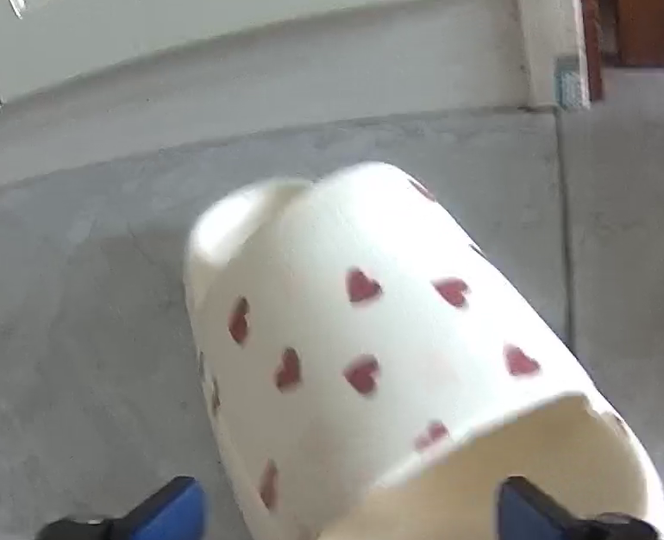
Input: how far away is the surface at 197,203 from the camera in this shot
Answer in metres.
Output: Approximately 0.407 metres
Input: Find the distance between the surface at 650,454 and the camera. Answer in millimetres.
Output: Approximately 189 millimetres
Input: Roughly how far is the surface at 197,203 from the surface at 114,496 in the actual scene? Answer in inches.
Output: Approximately 8.3 inches
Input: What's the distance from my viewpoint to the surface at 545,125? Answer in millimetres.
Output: Approximately 363 millimetres
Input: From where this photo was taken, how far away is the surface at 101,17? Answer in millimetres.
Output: Approximately 391 millimetres
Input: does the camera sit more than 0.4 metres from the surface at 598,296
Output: No
